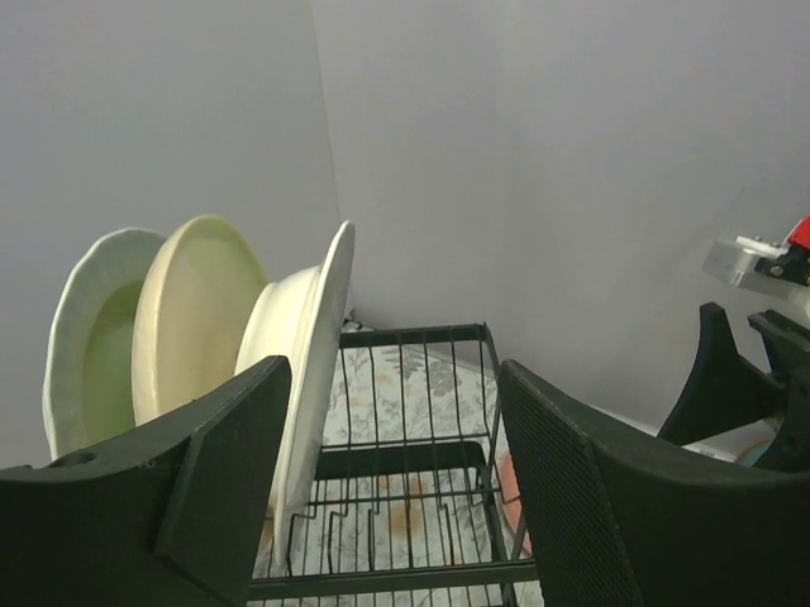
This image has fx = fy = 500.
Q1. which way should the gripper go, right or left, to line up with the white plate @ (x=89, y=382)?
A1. left

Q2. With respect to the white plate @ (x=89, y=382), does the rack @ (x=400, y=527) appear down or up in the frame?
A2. down

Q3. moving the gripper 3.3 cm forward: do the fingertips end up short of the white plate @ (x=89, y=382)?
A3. yes

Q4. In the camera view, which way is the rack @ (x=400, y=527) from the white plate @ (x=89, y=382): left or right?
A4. right

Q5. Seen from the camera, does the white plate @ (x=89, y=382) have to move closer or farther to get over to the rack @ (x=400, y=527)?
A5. farther

